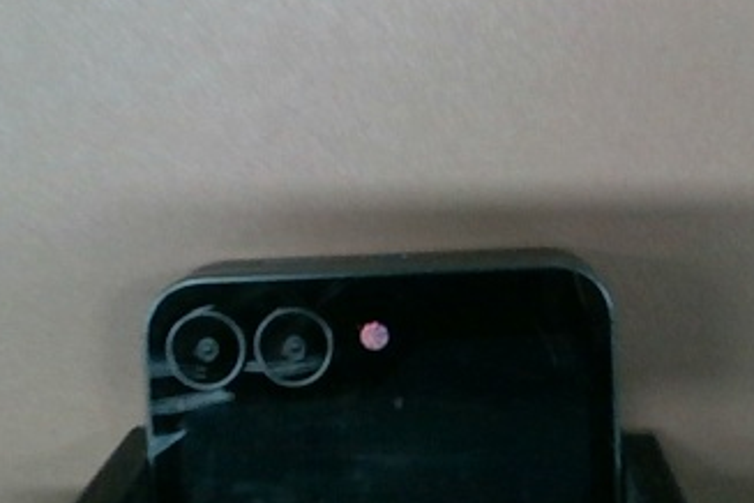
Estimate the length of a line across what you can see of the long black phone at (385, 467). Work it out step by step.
Real size ≈ 6.8 cm
Opposite edges: (156, 475), (619, 459)
Size in the image = √((619 − 156)² + (475 − 459)²) = 463 px
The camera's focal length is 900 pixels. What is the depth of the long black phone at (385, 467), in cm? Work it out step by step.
Depth = focal length × real size / size in the image = 900 × 6.8 / 463 = 13.2 cm
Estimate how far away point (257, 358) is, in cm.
13.0
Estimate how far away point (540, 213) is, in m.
0.150
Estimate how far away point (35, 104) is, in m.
0.149
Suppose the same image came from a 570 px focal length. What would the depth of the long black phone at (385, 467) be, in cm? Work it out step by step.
Depth = focal length × real size / size in the image = 570 × 6.8 / 463 = 8.4 cm
